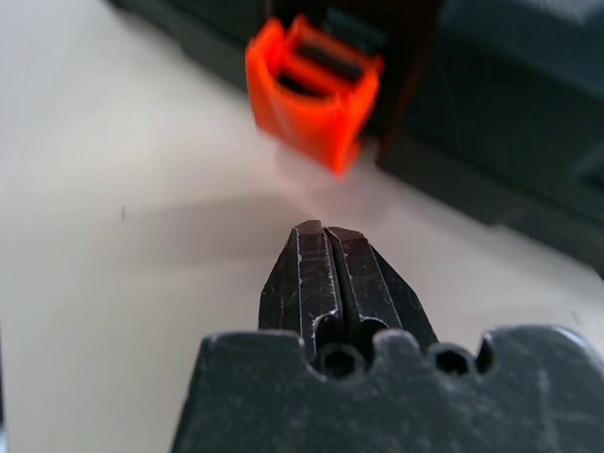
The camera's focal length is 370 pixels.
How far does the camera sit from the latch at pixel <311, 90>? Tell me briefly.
The camera is separated from the latch at pixel <311, 90> by 8.7 cm.
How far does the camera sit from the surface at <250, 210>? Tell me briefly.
The camera is separated from the surface at <250, 210> by 11.3 cm.
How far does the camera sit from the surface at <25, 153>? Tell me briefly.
The camera is separated from the surface at <25, 153> by 12.1 cm.
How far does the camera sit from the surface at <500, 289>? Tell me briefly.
The camera is separated from the surface at <500, 289> by 10.4 cm.
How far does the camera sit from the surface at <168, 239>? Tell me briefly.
The camera is separated from the surface at <168, 239> by 11.0 cm.
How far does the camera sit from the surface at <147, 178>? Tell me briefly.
The camera is separated from the surface at <147, 178> by 11.8 cm.
